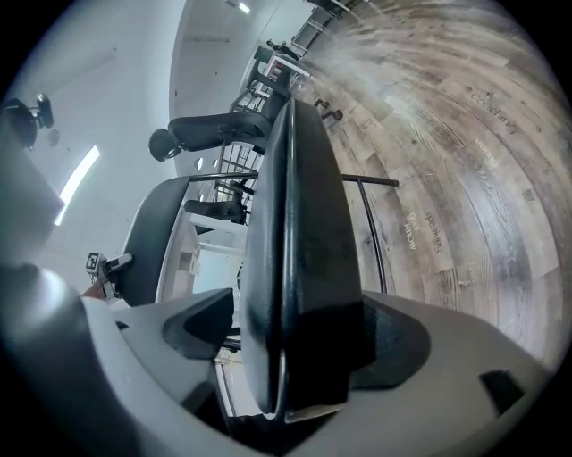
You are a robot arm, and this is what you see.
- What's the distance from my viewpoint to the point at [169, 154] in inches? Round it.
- Estimated at 28 inches.
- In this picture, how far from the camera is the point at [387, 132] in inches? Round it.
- 18 inches, roughly.
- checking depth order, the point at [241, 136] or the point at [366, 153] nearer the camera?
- The point at [366, 153] is the nearer one.
